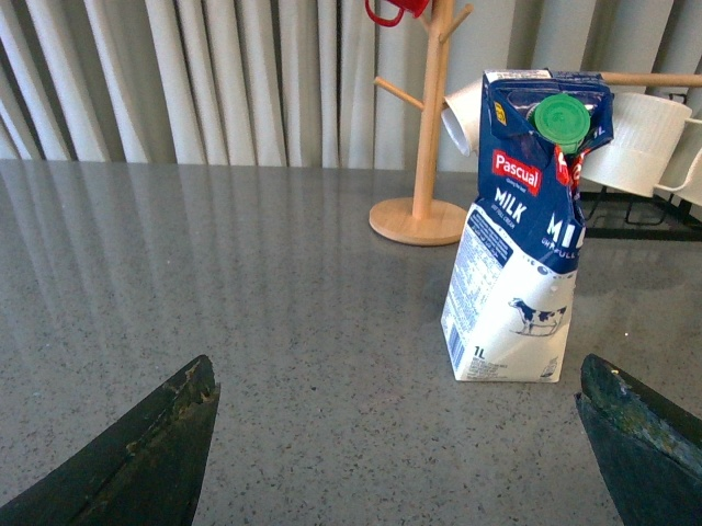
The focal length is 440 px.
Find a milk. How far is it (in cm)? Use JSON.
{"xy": [527, 230], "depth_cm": 25.0}
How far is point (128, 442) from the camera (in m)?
0.070
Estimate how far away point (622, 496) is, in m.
0.085
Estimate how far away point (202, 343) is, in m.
0.334
